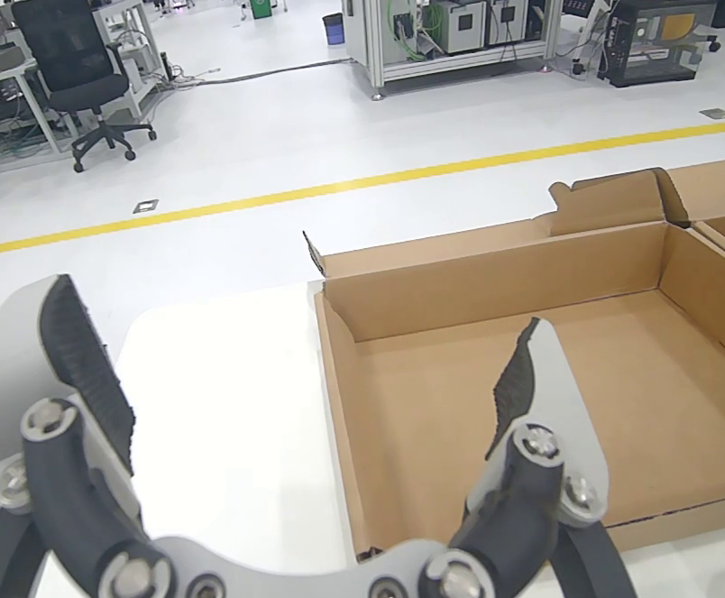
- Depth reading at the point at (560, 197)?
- 600 millimetres
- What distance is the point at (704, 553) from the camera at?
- 264 millimetres
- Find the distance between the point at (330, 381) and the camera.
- 292 millimetres
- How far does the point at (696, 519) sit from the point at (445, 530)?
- 143 millimetres
